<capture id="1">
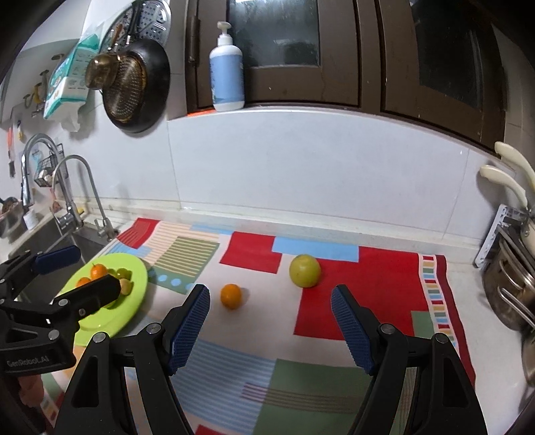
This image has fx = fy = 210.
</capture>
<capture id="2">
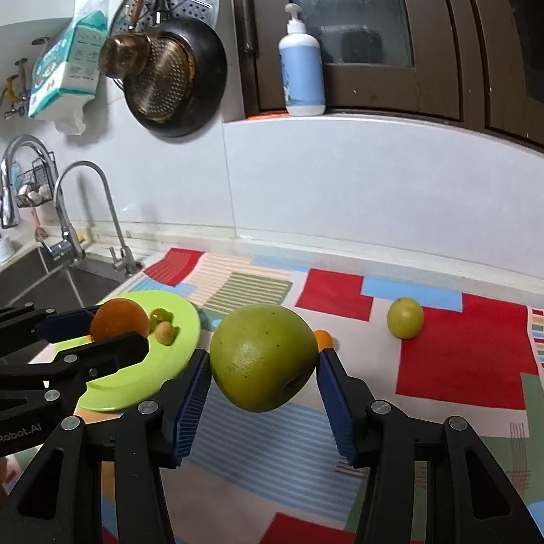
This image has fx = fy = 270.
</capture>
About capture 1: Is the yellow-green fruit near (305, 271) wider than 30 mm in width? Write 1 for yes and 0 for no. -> 1
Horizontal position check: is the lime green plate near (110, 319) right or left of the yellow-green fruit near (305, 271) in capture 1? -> Left.
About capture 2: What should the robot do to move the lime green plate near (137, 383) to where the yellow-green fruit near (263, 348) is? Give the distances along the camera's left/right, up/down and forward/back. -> 140 mm right, then 89 mm up, then 167 mm back.
